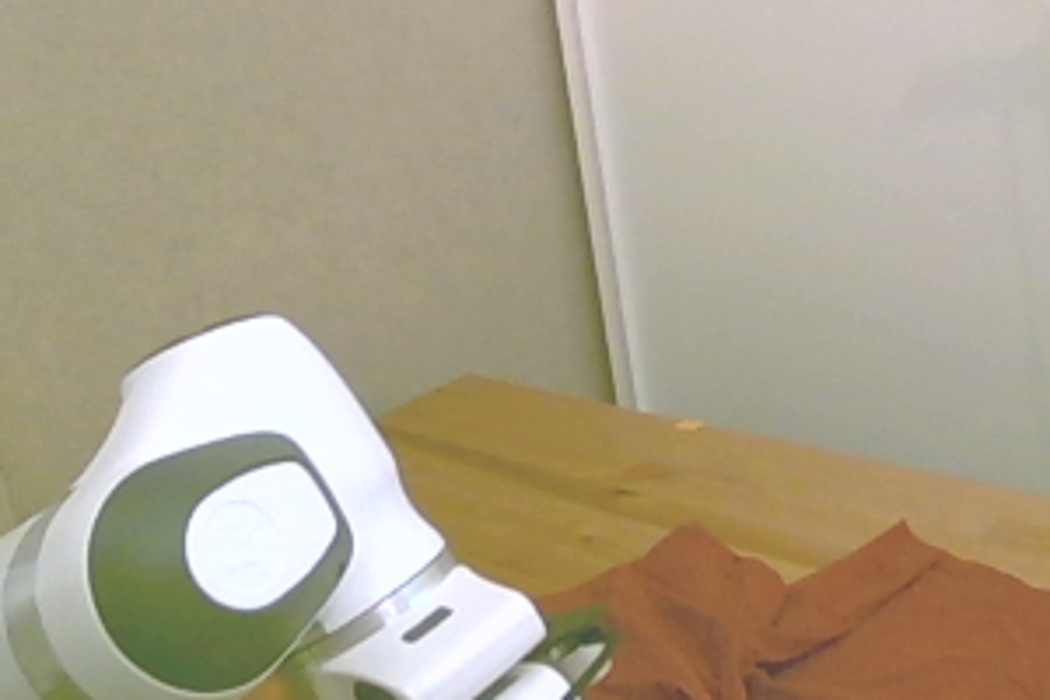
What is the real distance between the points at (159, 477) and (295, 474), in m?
0.052
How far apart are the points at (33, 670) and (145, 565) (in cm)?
5.8
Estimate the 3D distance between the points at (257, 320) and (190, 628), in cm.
14.3
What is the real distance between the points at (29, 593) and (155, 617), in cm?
5.1
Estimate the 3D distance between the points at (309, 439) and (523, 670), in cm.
12.4
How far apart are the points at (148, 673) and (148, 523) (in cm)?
4.9
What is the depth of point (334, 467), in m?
0.549
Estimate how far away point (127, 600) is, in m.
0.450
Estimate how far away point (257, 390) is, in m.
0.541
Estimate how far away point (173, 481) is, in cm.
47.4
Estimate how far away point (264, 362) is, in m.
0.550
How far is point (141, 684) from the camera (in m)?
0.455
